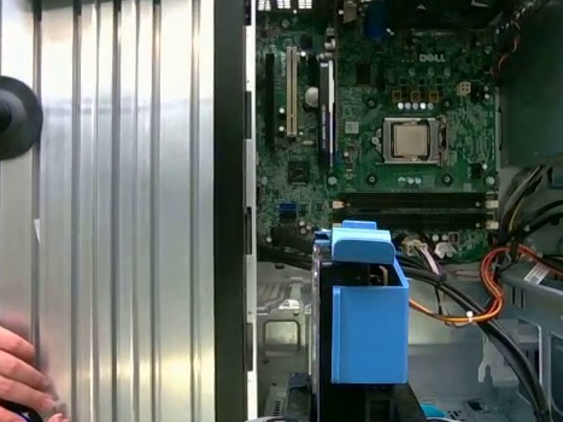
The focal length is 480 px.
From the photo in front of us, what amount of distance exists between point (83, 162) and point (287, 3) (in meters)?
0.26

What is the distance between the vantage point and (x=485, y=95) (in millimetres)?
450

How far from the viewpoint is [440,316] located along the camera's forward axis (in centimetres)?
38.1

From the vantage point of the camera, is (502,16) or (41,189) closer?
(502,16)

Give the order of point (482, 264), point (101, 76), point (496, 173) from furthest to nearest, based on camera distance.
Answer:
point (101, 76)
point (496, 173)
point (482, 264)

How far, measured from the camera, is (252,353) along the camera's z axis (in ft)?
1.04

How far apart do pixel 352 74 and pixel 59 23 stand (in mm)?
302

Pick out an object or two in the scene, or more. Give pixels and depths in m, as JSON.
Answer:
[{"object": "motherboard", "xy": [400, 145], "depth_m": 0.457}, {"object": "blue carrier", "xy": [369, 314], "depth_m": 0.122}]

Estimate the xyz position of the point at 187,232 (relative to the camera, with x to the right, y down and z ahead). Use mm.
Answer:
(-93, 21, 488)

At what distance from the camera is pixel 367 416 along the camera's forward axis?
0.12 metres

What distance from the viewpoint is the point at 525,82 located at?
412 millimetres

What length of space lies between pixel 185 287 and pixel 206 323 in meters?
0.04

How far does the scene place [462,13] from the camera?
379mm

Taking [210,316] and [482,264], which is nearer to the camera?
[482,264]

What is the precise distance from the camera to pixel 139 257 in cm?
49.2

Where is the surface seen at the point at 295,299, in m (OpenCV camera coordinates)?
(0.010, 0.061, 0.333)

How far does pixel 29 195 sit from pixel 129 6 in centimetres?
21.6

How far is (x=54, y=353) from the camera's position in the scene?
495mm
